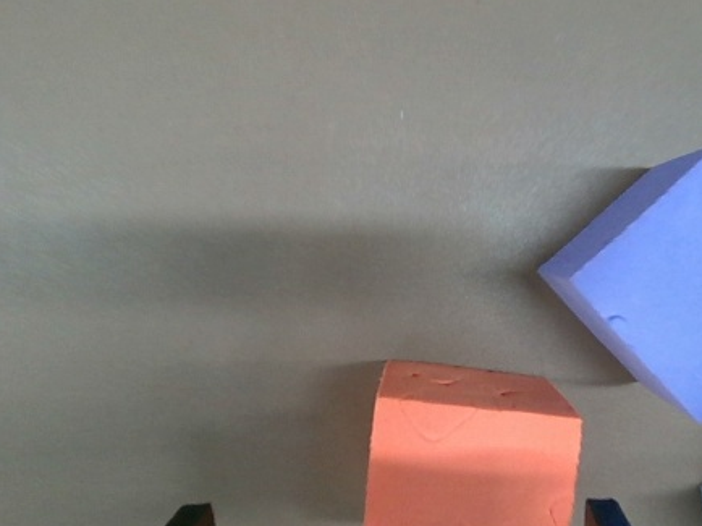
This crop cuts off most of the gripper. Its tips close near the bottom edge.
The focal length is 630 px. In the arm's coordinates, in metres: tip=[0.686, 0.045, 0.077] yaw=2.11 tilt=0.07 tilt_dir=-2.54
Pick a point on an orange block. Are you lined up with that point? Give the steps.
Orange block: pixel (473, 445)
Where the gripper would land: (404, 489)
Offset right in the picture ≈ 0.020 m
Offset up in the picture ≈ 0.012 m
Picture right, in the arm's axes = (cos(yaw), sin(yaw)) = (cos(2.11), sin(2.11)) = (-0.513, 0.858)
Picture up, in the arm's axes = (-sin(yaw), cos(yaw)) = (-0.858, -0.513)
Move = offset right × picture right + offset up × picture up = 0.020 × (-0.513, 0.858) + 0.012 × (-0.858, -0.513) = (-0.021, 0.011) m
Goal = tip + move = (0.686, 0.045) + (-0.021, 0.011) = (0.665, 0.056) m
Distance to move = √((-0.021)² + 0.011²) = 0.024 m
Lined up (within 0.02 m)? 0.024 ≥ 0.02, so no
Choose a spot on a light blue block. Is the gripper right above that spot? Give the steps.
Light blue block: pixel (699, 282)
Where the gripper would land: (404, 489)
Offset right in the picture ≈ 0.086 m
Offset up in the picture ≈ 0.058 m
Picture right, in the arm's axes = (cos(yaw), sin(yaw)) = (cos(2.11), sin(2.11)) = (-0.513, 0.858)
Picture up, in the arm's axes = (-sin(yaw), cos(yaw)) = (-0.858, -0.513)
Move = offset right × picture right + offset up × picture up = 0.086 × (-0.513, 0.858) + 0.058 × (-0.858, -0.513) = (-0.094, 0.044) m
Goal = tip + move = (0.686, 0.045) + (-0.094, 0.044) = (0.592, 0.089) m
Distance to move = √((-0.094)² + 0.044²) = 0.104 m
Lined up (within 0.02 m)? 0.104 ≥ 0.02, so no
